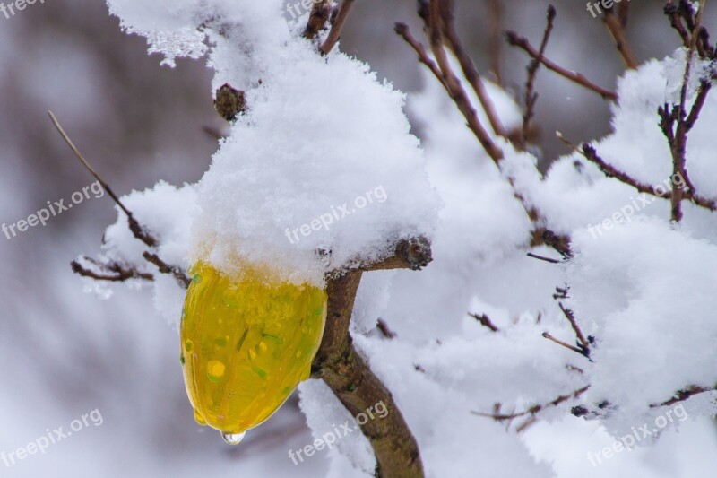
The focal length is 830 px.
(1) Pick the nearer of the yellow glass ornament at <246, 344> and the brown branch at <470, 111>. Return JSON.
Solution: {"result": "yellow glass ornament"}
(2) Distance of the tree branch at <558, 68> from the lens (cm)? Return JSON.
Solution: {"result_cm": 33.3}
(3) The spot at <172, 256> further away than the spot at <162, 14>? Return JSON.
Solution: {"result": true}
